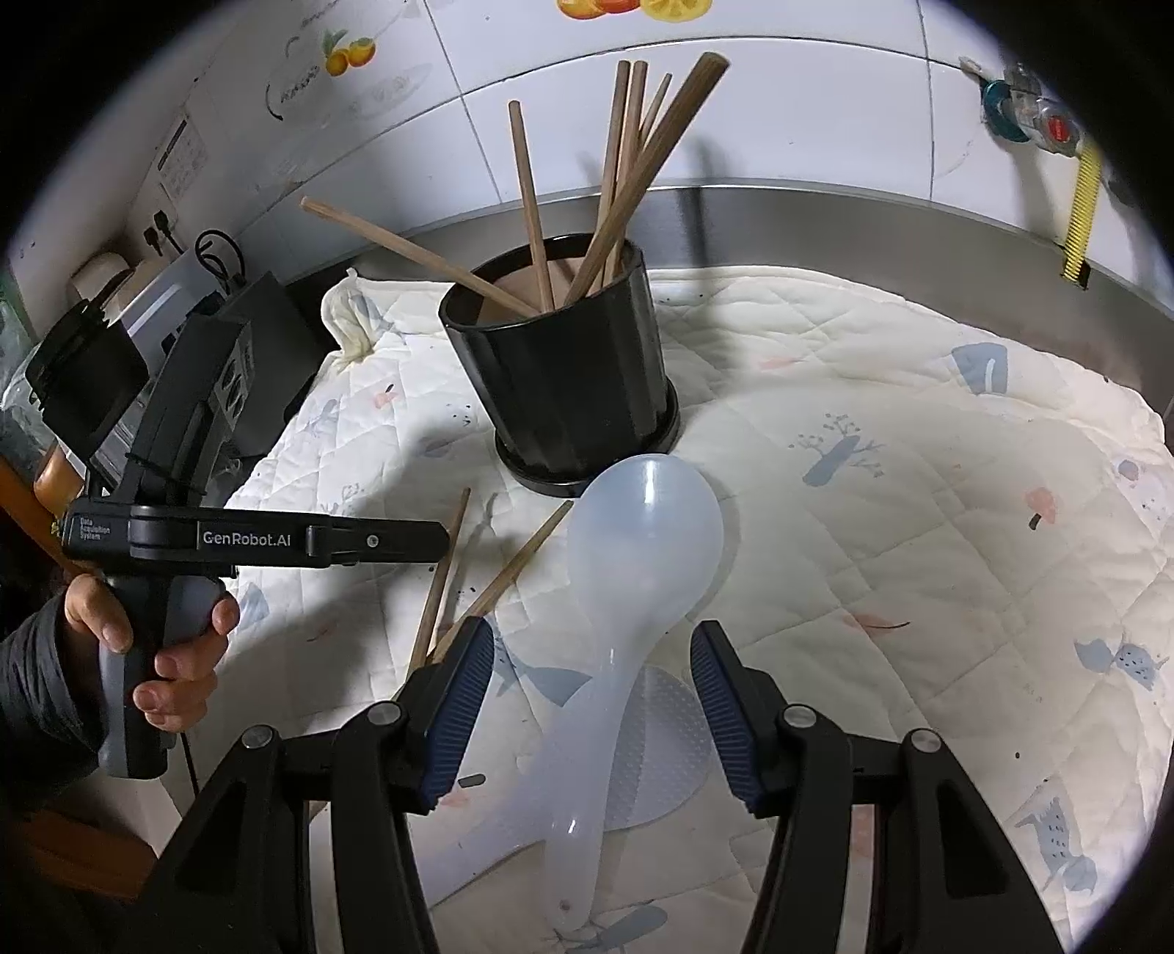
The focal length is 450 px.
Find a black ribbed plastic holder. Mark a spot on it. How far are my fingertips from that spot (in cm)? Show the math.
Where the fingertips would meet: at (593, 630), depth: about 12.9 cm
Black ribbed plastic holder: at (572, 385), depth: about 19.4 cm
Forward = object depth - fingertip depth = 19.4 - 12.9 = 6.5 cm
Right of the fingertips: about -0.9 cm
Down from the fingertips: about -9.0 cm
Straight-line distance = sqrt(forward^2 + right^2 + down^2) = sqrt(6.5^2 + (-0.9)^2 + (-9.0)^2) = 11.1 cm
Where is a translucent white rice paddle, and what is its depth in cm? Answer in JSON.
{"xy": [646, 528], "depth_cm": 22.4}
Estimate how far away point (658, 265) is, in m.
0.290
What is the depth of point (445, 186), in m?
0.306
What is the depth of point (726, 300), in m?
0.281
